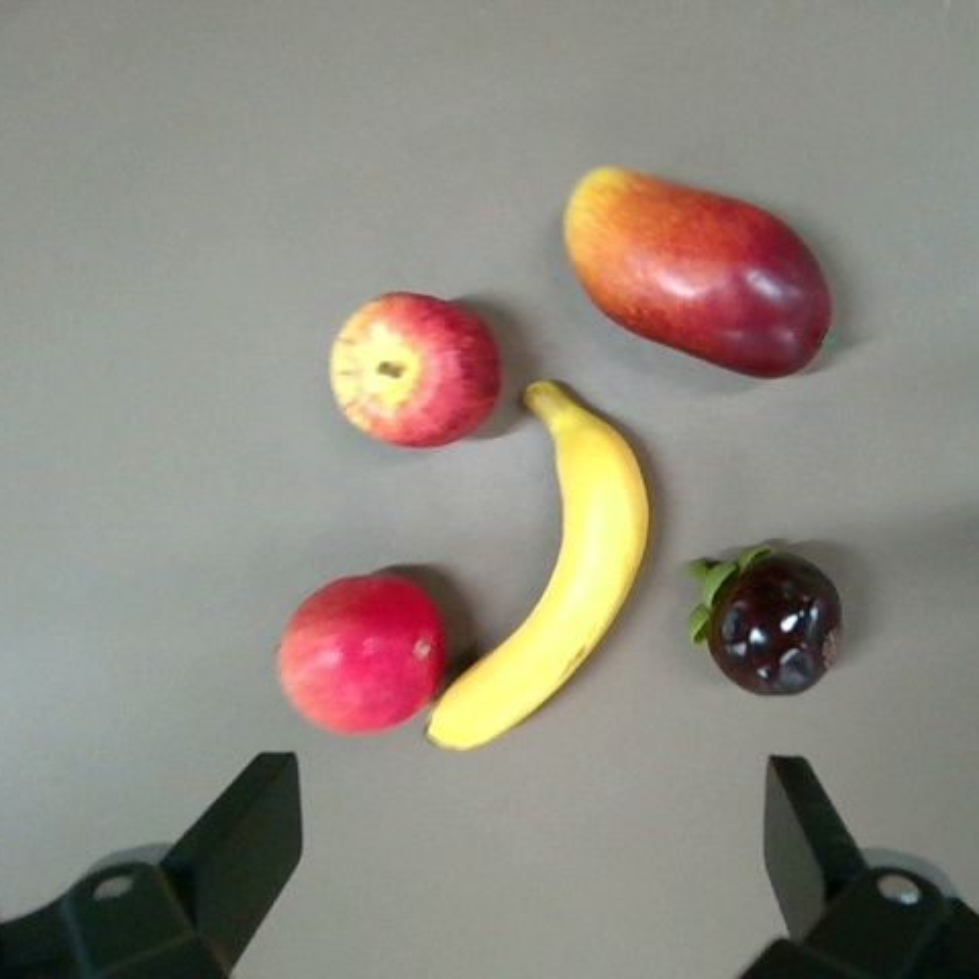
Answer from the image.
How far is the streaked red apple seen at column 359, row 657 from where the picture was taken? Tell me briefly.
Looks like 36.3 cm.
Planning a pinch grasp on the streaked red apple seen at column 359, row 657: how wide is it? Answer in a sentence.
My estimate is 7.7 cm.
Need depth of the banana seen at column 514, row 678 from the camera. Tell me briefly.
Maybe 37.2 cm.
